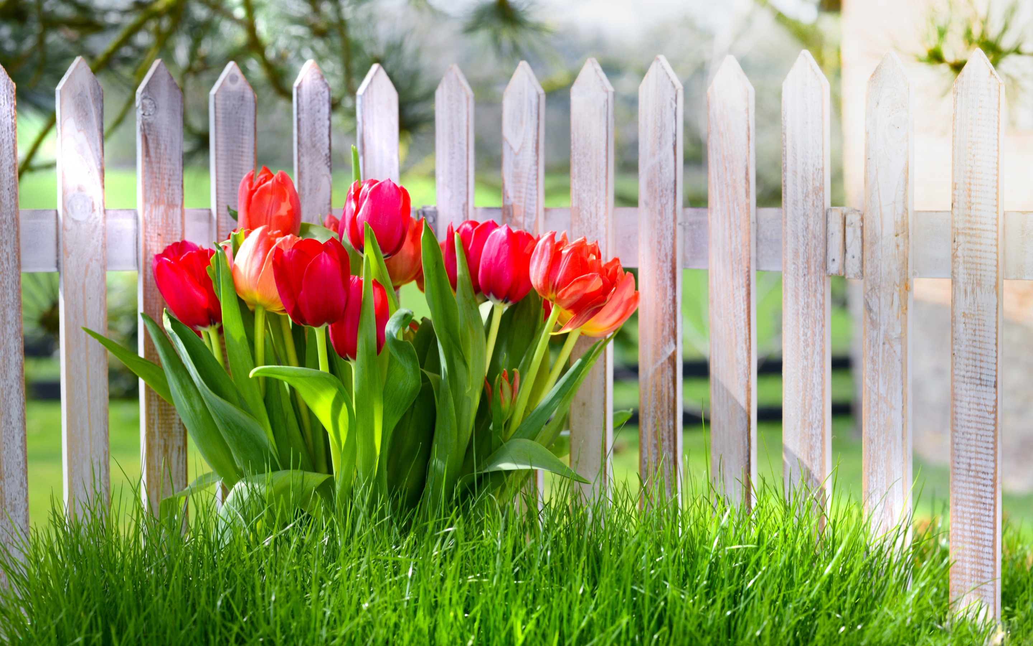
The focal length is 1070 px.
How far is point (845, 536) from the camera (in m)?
0.78
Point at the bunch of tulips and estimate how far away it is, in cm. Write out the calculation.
Position in the image: (377, 349)
Edge pixels: (100, 341), (604, 345)
Apparent size = sqrt((604 - 100)^2 + (345 - 341)^2) = 504 px
Real size ≈ 36.1 cm
Distance = focal length * real size / apparent size = 1070 * 36.1 / 504 = 76.6 cm
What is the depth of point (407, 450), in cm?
79.0
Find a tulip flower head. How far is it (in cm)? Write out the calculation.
Position in the image: (187, 284)
Edge pixels: (170, 244), (206, 328)
Apparent size = sqrt((206 - 170)^2 + (328 - 244)^2) = 91 px
Real size ≈ 6.5 cm
Distance = focal length * real size / apparent size = 1070 * 6.5 / 91 = 76.4 cm
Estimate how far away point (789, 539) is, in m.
0.75
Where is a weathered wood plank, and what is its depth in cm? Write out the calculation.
Position in the image: (975, 343)
Edge pixels: (975, 54), (975, 608)
Apparent size = 608 - 54 = 554 px
Real size ≈ 46.9 cm
Distance = focal length * real size / apparent size = 1070 * 46.9 / 554 = 90.6 cm
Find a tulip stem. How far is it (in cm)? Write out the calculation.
Position in the image: (532, 371)
Edge pixels: (508, 438), (556, 307)
Apparent size = sqrt((556 - 508)^2 + (438 - 307)^2) = 140 px
Real size ≈ 10.5 cm
Distance = focal length * real size / apparent size = 1070 * 10.5 / 140 = 80.2 cm
